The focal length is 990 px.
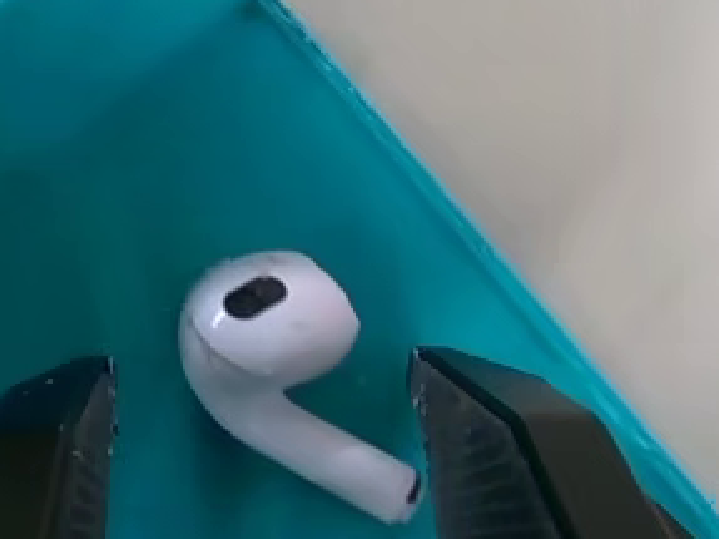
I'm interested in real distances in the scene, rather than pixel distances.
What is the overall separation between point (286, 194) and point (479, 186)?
23mm

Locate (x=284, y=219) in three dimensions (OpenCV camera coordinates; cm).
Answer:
(-0.9, -0.6, 11.0)

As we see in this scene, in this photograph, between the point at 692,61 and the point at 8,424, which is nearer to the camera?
the point at 8,424

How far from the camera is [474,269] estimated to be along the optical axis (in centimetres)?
11.4

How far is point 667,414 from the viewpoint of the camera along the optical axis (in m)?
0.117

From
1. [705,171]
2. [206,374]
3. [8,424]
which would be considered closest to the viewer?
[8,424]

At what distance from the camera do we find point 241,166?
0.110 m

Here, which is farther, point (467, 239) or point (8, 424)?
point (467, 239)

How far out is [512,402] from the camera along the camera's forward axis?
8.1 centimetres

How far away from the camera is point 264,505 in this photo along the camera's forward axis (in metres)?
0.104

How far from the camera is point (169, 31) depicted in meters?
0.105

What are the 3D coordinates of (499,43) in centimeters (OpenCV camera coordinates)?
(1.6, -2.7, 12.2)

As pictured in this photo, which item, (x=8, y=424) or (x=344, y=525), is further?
(x=344, y=525)

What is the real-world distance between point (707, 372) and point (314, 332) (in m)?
0.049

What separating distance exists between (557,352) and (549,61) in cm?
3.6

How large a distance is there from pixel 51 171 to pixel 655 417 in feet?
0.239

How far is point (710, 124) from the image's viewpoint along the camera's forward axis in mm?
127

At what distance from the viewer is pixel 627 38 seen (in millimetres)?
127

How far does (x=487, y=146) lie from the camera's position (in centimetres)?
11.9

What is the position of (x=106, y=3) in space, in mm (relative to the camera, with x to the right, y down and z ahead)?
(-23, -25, 90)

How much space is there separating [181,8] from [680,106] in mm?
62

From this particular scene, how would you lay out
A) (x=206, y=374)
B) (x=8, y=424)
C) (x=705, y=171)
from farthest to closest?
(x=705, y=171), (x=206, y=374), (x=8, y=424)

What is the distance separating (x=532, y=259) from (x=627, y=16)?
1.35 inches
